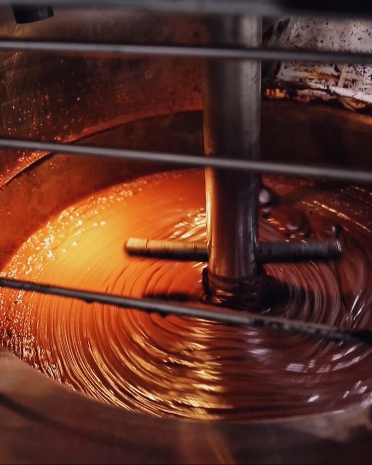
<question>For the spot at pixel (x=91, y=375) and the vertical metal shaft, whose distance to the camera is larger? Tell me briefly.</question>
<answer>The spot at pixel (x=91, y=375) is further away.</answer>
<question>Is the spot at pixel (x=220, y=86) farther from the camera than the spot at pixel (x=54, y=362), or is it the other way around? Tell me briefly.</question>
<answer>The spot at pixel (x=54, y=362), by depth.</answer>
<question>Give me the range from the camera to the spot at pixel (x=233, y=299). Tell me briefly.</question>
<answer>Depth: 98.6 cm.</answer>
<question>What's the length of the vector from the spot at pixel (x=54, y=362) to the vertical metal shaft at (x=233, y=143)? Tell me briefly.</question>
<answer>It comes to 36.9 cm.</answer>
